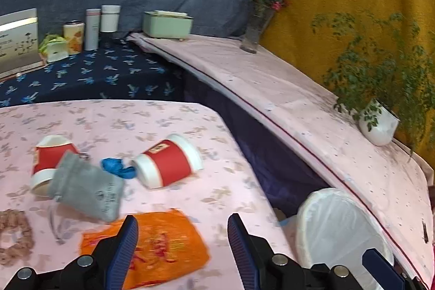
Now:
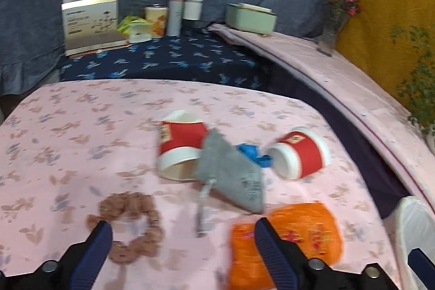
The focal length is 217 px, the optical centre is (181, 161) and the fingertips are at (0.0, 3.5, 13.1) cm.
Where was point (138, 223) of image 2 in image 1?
[16, 234]
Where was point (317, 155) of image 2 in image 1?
[183, 162]
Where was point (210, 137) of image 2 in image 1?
[62, 159]
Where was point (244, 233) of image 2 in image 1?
[90, 241]
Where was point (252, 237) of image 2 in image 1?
[96, 244]
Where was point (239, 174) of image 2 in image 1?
[97, 188]
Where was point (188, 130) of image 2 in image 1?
[57, 152]
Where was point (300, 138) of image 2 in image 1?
[164, 146]
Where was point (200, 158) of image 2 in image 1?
[52, 179]
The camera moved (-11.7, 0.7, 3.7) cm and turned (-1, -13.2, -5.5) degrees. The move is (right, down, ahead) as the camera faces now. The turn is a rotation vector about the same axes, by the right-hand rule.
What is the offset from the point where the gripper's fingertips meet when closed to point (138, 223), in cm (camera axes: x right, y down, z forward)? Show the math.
In image 1: (16, 234)
Lens distortion: too large to triangulate
Depth ≈ 20.9 cm
Right of the camera ≈ -4.4 cm
Down from the camera ≈ 6.2 cm
Offset = (right, down, depth) − fingertips = (-4.4, 6.2, 20.9) − (0.0, 3.5, 13.1) = (-4.4, 2.7, 7.8) cm
If I closed now, would that point be between the fingertips? no
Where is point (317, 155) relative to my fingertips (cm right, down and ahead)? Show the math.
In image 1: (183, 162)
Lens distortion: too large to triangulate
Depth ≈ 25.8 cm
Right of the camera ≈ 18.7 cm
Down from the camera ≈ -0.8 cm
Offset = (right, down, depth) − fingertips = (18.7, -0.8, 25.8) − (0.0, 3.5, 13.1) = (18.7, -4.3, 12.7) cm
If I closed now, would that point be between the fingertips? no
